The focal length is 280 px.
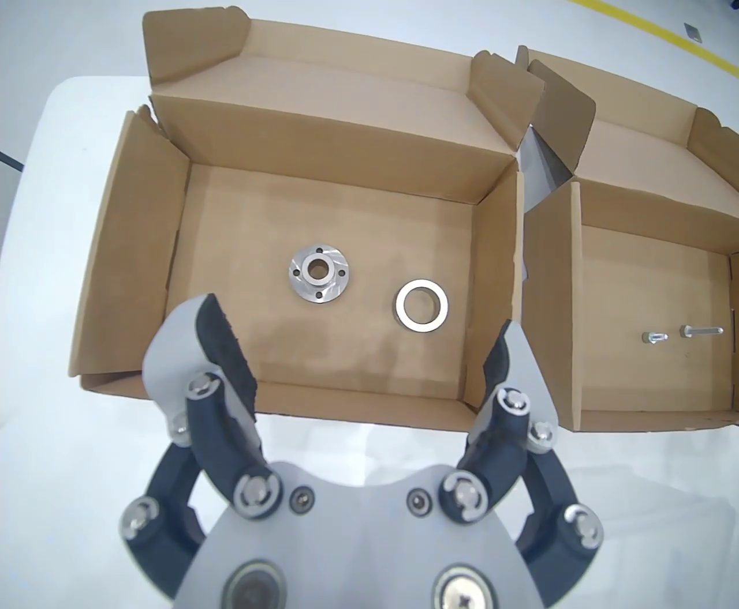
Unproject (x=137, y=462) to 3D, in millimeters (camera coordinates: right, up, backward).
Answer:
(-205, -141, -240)

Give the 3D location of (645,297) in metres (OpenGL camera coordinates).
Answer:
(0.326, 0.013, -0.296)

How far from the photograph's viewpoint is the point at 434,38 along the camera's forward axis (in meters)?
0.379

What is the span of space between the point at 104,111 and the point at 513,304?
1.453 feet

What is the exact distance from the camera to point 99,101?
26.5 cm

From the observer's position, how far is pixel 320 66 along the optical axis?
336 millimetres

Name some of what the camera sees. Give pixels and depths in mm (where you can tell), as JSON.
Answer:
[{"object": "flanged hub", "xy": [317, 273], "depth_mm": 265}, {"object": "short pin", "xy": [654, 338], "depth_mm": 282}, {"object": "longer bolt", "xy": [701, 331]}, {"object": "metal ring", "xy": [421, 305]}]

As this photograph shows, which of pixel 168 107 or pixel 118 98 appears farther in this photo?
pixel 118 98

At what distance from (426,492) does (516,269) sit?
202 millimetres

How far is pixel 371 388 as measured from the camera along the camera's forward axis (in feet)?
0.862

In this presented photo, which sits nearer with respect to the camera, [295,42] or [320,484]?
[320,484]

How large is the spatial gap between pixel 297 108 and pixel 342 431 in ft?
0.936

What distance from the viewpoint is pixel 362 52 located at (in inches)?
13.91

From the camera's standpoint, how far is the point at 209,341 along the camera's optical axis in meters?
0.092

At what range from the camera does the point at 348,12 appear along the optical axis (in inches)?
14.94

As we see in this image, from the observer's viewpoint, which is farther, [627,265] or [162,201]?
[627,265]

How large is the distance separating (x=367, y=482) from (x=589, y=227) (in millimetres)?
361

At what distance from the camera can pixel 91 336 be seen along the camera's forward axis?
18.6 centimetres
